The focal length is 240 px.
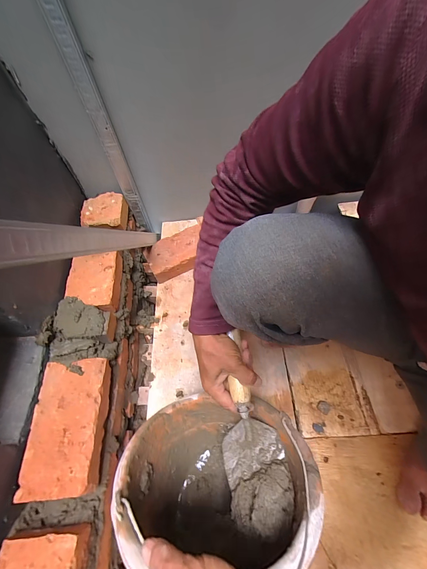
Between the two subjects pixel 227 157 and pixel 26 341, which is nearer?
pixel 227 157

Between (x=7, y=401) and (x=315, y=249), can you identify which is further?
(x=7, y=401)

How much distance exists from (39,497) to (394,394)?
0.63 metres

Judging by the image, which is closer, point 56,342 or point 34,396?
point 34,396

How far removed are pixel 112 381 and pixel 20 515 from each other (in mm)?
206

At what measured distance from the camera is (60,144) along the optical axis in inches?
20.79

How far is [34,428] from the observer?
37.8 centimetres

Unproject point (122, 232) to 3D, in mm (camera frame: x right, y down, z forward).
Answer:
(-161, -92, 432)

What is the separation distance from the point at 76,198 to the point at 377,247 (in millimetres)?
645

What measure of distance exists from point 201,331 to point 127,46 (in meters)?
0.50

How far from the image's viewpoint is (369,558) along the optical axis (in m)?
0.38

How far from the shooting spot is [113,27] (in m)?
0.39

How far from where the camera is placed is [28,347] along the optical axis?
17.29 inches

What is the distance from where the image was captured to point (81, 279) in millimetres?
517

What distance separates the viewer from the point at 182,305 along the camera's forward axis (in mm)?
622

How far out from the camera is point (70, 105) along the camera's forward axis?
0.45 meters

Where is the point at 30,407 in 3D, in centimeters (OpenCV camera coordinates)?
(-29.9, 20.1, 40.1)

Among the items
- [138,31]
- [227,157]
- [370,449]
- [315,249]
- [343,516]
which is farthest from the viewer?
[370,449]

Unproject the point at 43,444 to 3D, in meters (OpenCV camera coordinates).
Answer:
(-0.256, 0.242, 0.369)

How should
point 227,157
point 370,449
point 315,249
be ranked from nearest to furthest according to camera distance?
point 315,249
point 227,157
point 370,449

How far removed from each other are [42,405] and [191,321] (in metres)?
0.28

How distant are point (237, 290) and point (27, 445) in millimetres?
415

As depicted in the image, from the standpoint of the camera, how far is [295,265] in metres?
0.19
